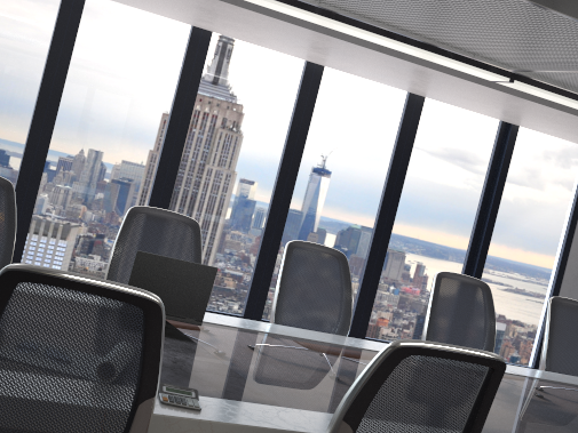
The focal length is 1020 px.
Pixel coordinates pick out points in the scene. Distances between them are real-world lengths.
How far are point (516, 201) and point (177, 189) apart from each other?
12.0 feet

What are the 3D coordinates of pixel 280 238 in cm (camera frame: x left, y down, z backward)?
(7, 20, -947)

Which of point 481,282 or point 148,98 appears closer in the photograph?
point 481,282

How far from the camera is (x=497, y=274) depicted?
10531mm

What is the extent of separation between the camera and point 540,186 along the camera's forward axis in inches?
417

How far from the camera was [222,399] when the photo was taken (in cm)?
328

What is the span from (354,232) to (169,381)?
6.53 metres

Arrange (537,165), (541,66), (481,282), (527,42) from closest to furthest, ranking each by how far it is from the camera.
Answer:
1. (527,42)
2. (541,66)
3. (481,282)
4. (537,165)

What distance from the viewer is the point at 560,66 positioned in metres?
4.80

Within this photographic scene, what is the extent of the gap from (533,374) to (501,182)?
193 inches

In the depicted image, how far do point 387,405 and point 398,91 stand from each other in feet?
23.6

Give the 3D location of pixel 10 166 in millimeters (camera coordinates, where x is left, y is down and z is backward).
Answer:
(2287, -415, -8338)

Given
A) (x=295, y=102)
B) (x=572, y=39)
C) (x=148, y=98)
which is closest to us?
(x=572, y=39)

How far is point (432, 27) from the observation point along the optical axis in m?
4.62

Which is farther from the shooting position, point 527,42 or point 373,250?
point 373,250

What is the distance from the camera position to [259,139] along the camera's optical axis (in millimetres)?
9242

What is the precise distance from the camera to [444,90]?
8.78m

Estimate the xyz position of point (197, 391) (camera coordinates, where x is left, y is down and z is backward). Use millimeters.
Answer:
(287, 547, -3195)

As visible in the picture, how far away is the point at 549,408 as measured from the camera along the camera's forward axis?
471 centimetres

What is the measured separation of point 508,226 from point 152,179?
3.86 meters

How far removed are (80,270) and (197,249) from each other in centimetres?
365

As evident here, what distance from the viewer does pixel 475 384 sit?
2931 millimetres
